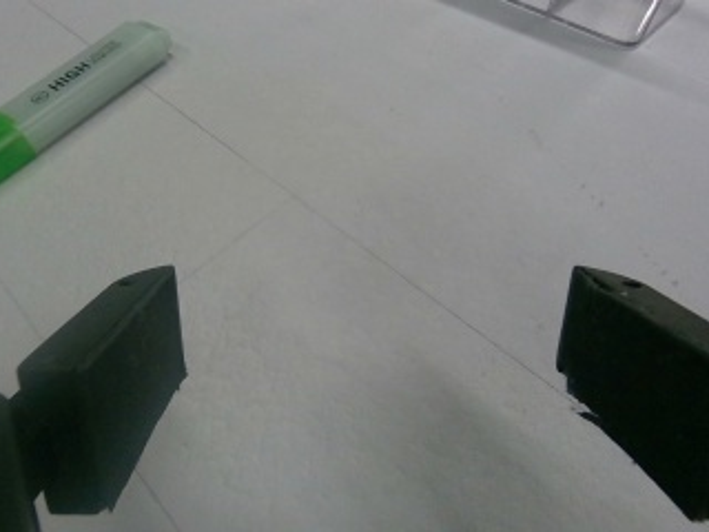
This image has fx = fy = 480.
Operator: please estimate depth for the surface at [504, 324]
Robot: 14.7 centimetres
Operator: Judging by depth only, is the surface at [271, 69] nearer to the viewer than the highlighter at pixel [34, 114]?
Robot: no
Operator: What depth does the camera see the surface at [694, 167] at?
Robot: 18.5 centimetres
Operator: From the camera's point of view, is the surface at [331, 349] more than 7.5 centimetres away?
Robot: yes
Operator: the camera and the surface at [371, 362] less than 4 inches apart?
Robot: no
